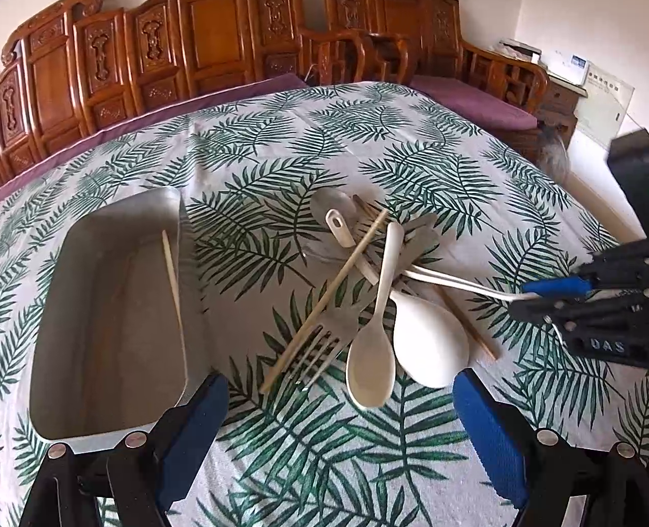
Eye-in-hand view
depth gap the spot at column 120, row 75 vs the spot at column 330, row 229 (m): 0.57
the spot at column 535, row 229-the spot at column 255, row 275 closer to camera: spot at column 255, row 275
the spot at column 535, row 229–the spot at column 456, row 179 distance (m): 0.12
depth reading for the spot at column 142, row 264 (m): 0.25
